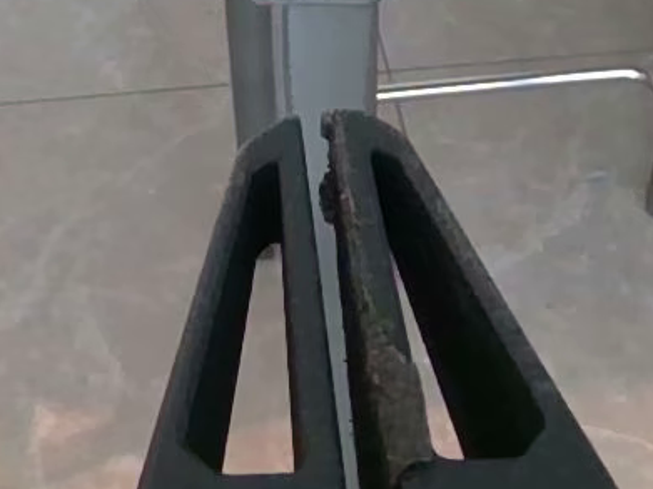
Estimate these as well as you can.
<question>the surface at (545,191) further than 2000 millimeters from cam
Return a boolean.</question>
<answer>false</answer>
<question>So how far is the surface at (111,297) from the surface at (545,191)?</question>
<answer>440 millimeters</answer>
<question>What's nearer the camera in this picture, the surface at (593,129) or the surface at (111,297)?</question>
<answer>the surface at (111,297)</answer>
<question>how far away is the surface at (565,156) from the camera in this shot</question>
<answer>1126 millimeters</answer>
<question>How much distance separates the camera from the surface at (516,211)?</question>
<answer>1071 millimeters</answer>
